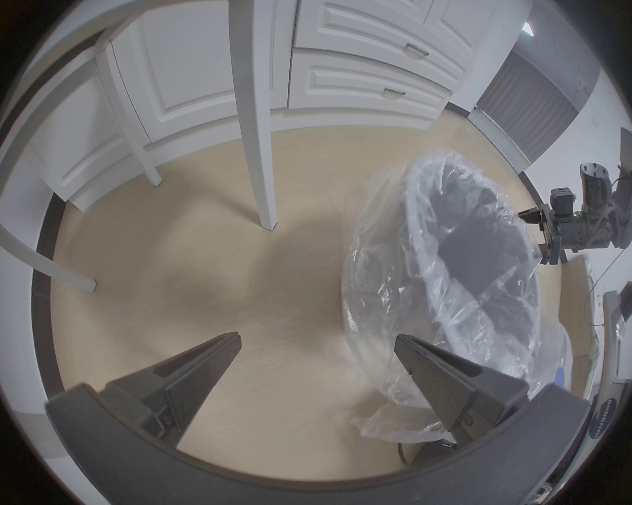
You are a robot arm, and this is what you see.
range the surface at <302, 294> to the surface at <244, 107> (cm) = 28.5
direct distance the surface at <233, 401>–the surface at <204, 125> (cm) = 64.6
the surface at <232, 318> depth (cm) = 27.1
